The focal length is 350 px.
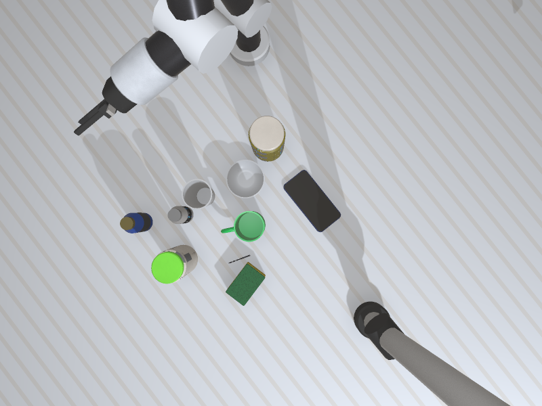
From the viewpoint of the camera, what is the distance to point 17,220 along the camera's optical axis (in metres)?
0.90

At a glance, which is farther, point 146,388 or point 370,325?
point 146,388

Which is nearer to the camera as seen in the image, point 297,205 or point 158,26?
point 158,26

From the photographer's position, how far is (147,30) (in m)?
0.91

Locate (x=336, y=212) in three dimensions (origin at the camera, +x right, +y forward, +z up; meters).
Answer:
(0.167, 0.889, -0.023)

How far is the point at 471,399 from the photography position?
17.24 inches

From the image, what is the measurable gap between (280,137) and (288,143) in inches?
6.13

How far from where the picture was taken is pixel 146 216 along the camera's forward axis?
2.863 ft

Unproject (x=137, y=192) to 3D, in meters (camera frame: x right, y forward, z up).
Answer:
(-0.345, 0.903, 0.027)

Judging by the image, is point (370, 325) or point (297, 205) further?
point (297, 205)

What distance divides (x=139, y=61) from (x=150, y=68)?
17mm

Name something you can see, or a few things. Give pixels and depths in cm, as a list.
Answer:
- sponge (245, 283): 85.9 cm
- cup (197, 194): 89.8 cm
- jar (174, 264): 75.4 cm
- bottle (136, 222): 81.5 cm

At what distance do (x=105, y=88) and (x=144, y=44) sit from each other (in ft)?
0.32

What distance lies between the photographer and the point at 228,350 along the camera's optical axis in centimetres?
89.1

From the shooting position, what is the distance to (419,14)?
90.8 cm

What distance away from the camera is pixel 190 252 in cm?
84.1

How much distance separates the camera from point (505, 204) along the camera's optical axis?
894mm

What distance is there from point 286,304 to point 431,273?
379 millimetres
